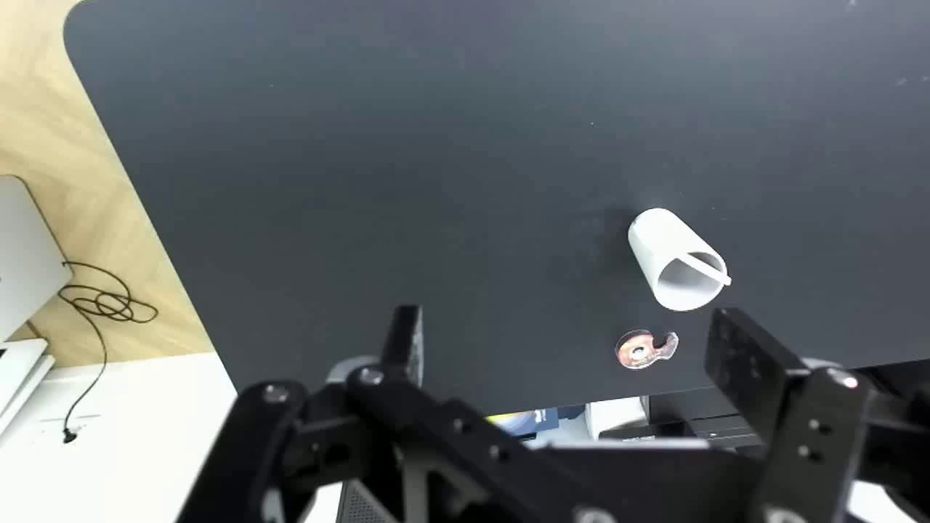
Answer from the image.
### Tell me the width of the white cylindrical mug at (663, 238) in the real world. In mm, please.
Approximately 78 millimetres.

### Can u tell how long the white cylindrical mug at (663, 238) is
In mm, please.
Approximately 139 millimetres.

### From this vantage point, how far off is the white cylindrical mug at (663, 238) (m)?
Approximately 0.643 metres.

